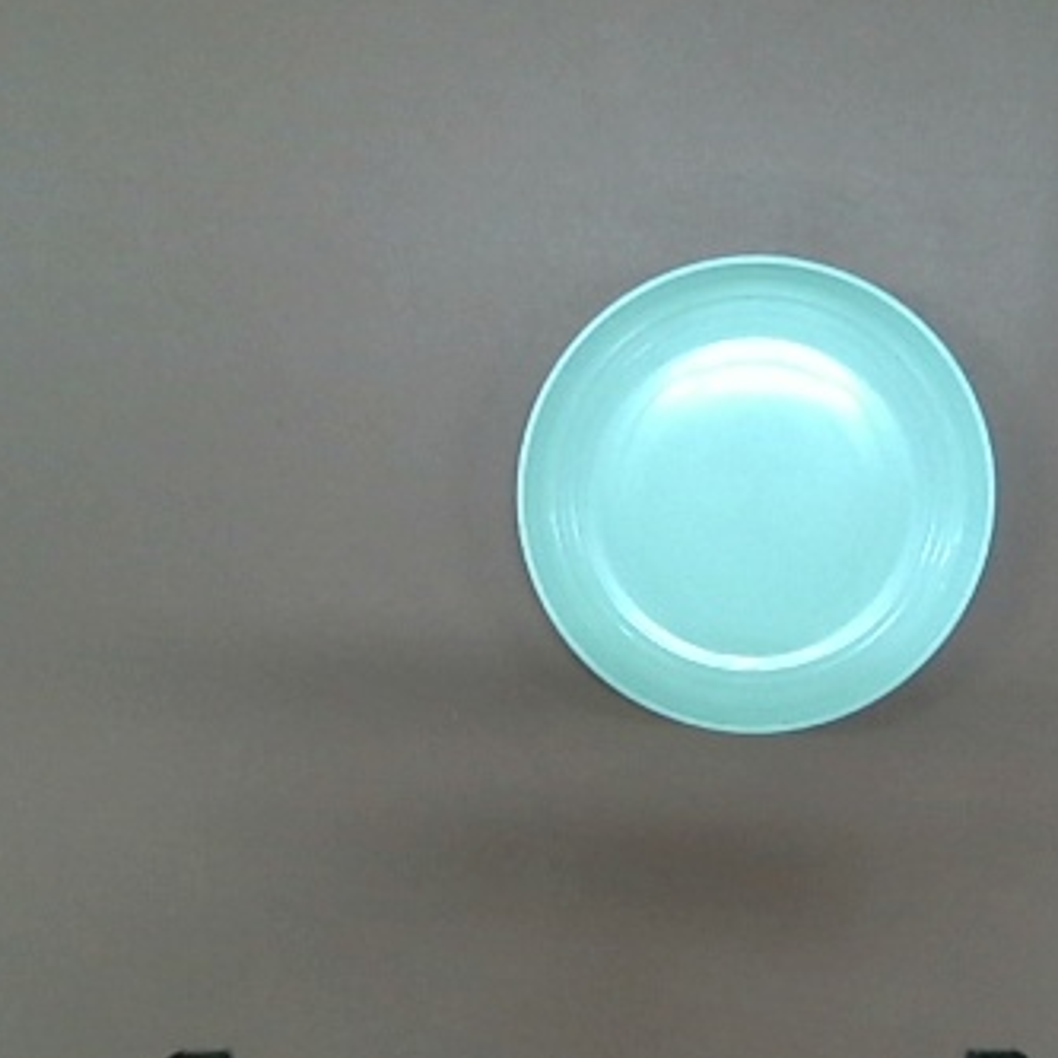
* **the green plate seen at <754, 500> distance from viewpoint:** 52.8 centimeters
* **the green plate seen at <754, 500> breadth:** 19.9 centimeters
